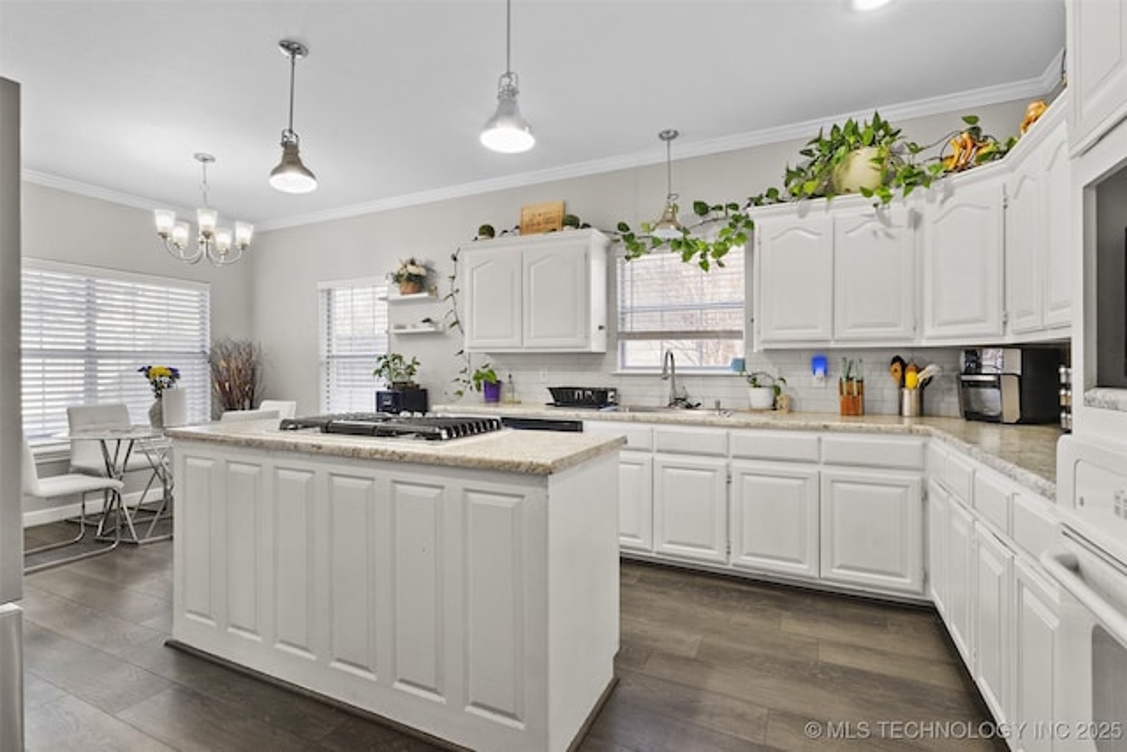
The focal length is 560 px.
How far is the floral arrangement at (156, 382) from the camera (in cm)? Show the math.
Opposite edges: (140, 367), (160, 398)
Physical size: about 28.1 cm
Size in pixels = sqrt((160 - 140)^2 + (398 - 367)^2) = 37 px
Depth = focal length * physical size / size in pixels = 560 * 28.1 / 37 = 425.3 cm
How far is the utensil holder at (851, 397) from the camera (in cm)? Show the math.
Opposite edges: (851, 377), (851, 416)
Physical size: about 23.2 cm
Size in pixels = 416 - 377 = 39 px
Depth = focal length * physical size / size in pixels = 560 * 23.2 / 39 = 333.1 cm
